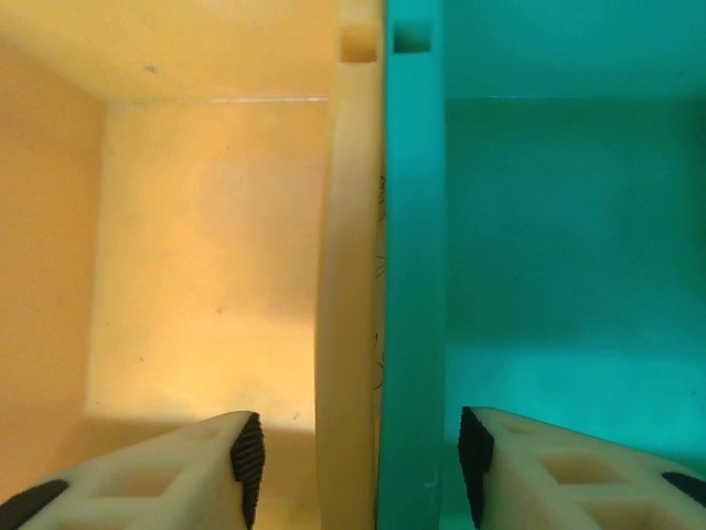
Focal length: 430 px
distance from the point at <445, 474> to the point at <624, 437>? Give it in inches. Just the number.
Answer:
2.4
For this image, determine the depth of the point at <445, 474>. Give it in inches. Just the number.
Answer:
5.6
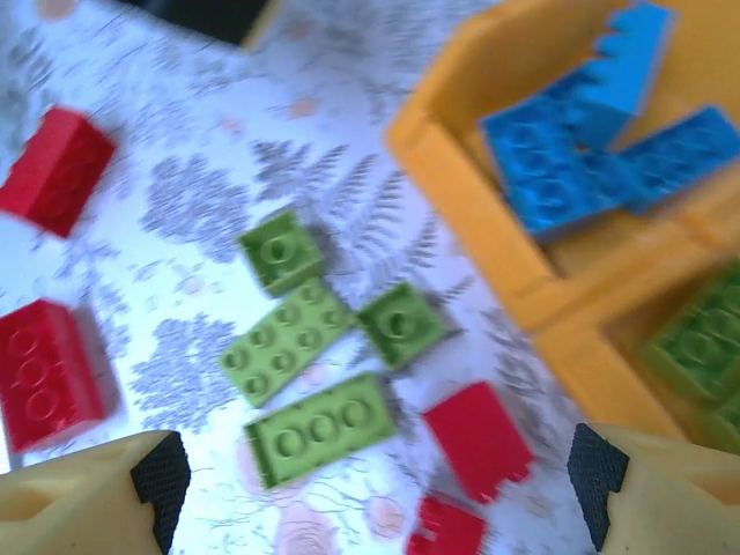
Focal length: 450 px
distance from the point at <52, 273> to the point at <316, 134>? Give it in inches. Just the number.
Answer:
6.4
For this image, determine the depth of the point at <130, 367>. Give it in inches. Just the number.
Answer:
8.9
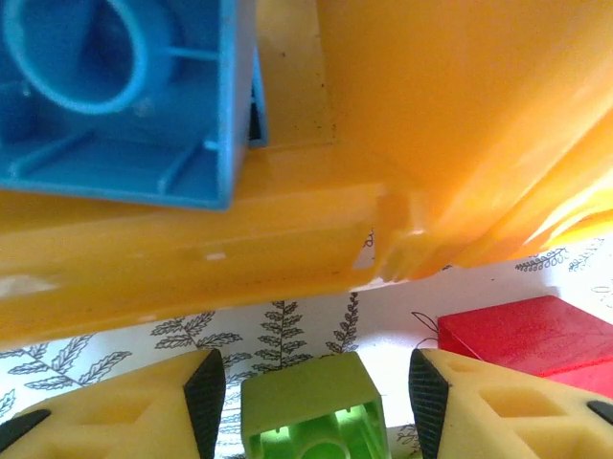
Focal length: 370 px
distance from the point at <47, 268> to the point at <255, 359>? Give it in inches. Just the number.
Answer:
2.6
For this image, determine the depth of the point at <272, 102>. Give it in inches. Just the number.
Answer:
3.3
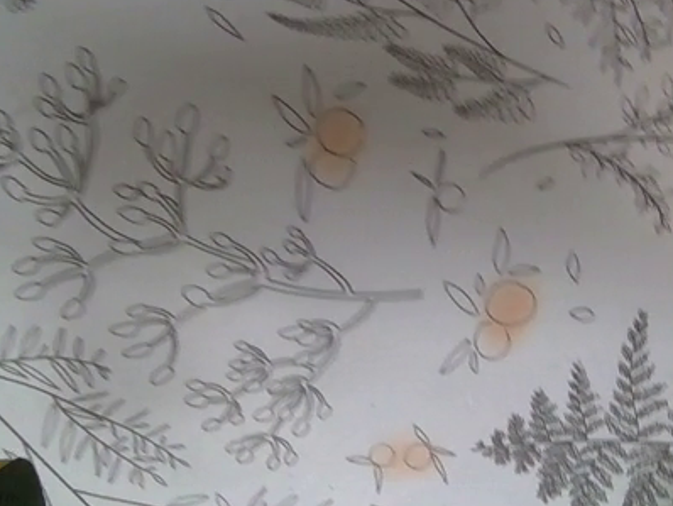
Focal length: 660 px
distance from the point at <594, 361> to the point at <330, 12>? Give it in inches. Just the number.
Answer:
4.2
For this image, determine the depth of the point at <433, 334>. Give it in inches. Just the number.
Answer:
6.2
